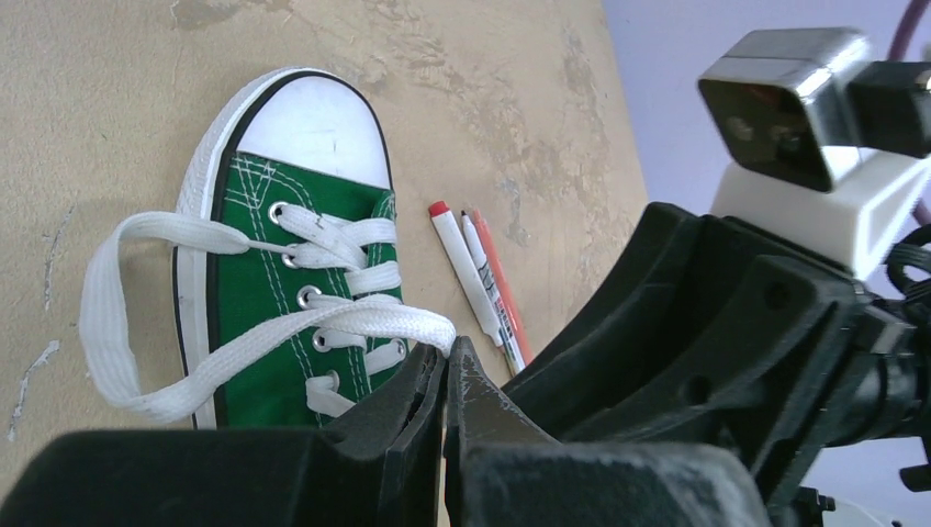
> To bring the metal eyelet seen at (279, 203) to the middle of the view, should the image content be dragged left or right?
right
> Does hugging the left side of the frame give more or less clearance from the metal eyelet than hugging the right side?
less
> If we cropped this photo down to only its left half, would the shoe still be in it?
yes
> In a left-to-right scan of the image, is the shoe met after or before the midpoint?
before
